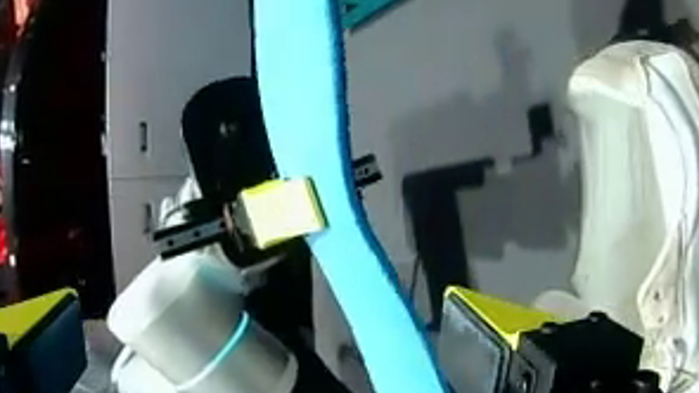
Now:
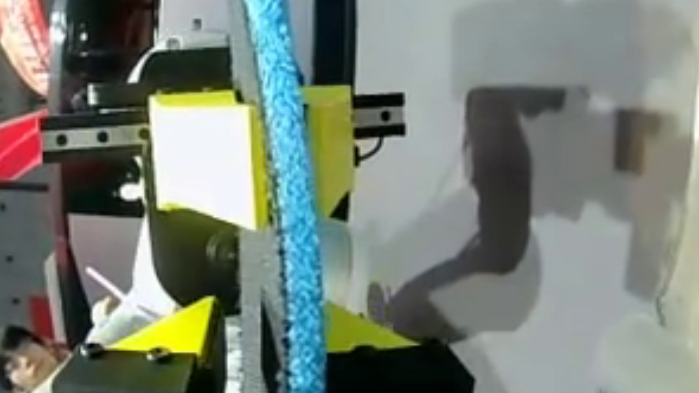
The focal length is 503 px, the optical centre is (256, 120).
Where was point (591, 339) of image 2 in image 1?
hidden
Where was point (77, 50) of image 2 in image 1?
[23, 158]
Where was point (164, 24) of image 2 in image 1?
[111, 129]
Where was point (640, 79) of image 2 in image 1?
[548, 134]
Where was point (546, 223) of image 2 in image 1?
[479, 265]
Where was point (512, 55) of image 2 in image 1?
[444, 130]
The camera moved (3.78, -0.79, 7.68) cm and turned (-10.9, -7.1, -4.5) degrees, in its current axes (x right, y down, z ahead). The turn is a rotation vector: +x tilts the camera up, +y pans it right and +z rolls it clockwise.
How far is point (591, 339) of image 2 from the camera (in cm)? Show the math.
Same point in image 1: hidden, so can't triangulate
Depth ~ 28.6 cm
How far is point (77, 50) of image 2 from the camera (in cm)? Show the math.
Same point in image 1: (23, 158)
Lens distortion: too large to triangulate
Depth ~ 253.6 cm
